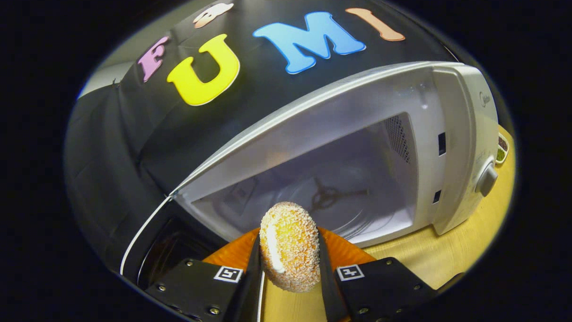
the spot at pixel 211,141 distance from viewpoint	518 mm.
the spot at pixel 261,247 depth estimate	101 mm.
the spot at pixel 289,238 distance from lens	100 mm.
camera-to-spot at pixel 336,267 distance	68 mm.
more distant of the spot at pixel 201,146 / the spot at pixel 274,70	The spot at pixel 201,146.
depth to the spot at pixel 181,95	453 mm.
3D dist the spot at pixel 289,238 to the spot at pixel 211,141	526 mm.
